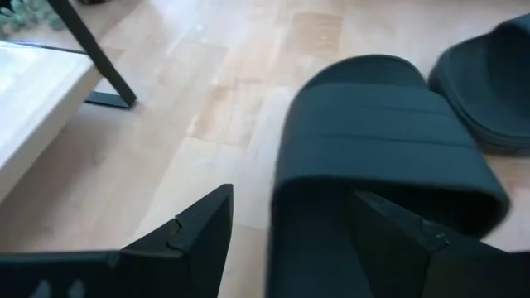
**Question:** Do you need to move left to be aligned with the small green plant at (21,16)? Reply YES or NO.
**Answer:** YES

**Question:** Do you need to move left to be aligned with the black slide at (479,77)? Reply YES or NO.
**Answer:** NO

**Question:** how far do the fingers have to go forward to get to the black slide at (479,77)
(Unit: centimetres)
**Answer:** The forward offset of the black slide at (479,77) from the gripper's fingertips along the gripper's pointing direction is 9.0 centimetres.

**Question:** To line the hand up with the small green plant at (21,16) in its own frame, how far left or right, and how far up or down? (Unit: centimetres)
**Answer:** The sideways and vertical offset from the gripper's axis to the small green plant at (21,16) is 25.8 centimetres left and 9.2 centimetres up.

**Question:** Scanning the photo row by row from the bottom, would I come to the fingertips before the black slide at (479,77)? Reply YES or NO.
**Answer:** YES.

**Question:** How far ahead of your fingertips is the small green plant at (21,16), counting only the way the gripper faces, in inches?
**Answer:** The forward offset of the small green plant at (21,16) from the gripper's fingertips along the gripper's pointing direction is 7.9 inches.

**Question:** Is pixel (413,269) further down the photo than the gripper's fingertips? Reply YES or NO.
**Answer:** YES.

